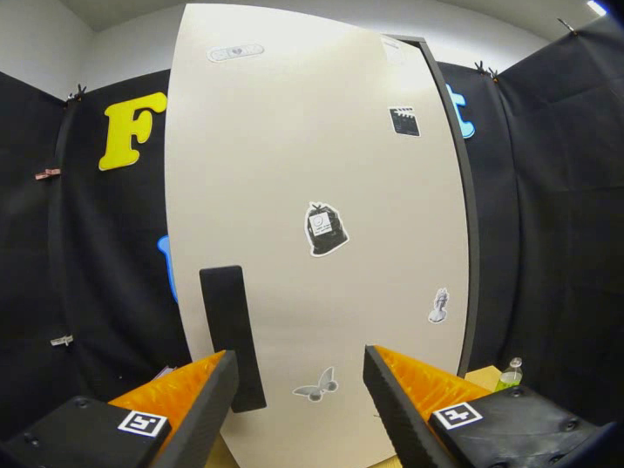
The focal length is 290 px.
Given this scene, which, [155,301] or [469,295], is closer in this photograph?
[469,295]

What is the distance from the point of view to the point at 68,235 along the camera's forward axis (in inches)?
27.30

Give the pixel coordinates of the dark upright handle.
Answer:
(231, 334)

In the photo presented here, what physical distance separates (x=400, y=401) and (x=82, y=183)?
1.05 metres

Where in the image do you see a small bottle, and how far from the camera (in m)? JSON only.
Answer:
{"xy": [510, 375], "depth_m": 0.432}

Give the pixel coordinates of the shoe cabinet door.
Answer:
(324,255)

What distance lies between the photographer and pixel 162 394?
0.09 m

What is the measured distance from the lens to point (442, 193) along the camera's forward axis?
307 millimetres

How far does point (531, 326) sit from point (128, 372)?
143.1cm

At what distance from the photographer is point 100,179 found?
0.73m

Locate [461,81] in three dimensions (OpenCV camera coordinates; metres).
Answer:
(0.594, -0.676, 0.848)

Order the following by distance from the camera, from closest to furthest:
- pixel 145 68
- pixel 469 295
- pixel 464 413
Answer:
pixel 464 413 → pixel 469 295 → pixel 145 68

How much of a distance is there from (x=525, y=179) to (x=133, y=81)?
1.48 meters

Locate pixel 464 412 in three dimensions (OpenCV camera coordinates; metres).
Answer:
(0.053, 0.069, 0.067)

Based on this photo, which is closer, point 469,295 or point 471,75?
point 469,295

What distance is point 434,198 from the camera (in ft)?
0.99

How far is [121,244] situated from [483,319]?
49.09 inches

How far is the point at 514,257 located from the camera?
0.85 m

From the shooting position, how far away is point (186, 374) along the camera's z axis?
0.363ft

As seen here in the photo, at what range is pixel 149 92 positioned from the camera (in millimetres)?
750
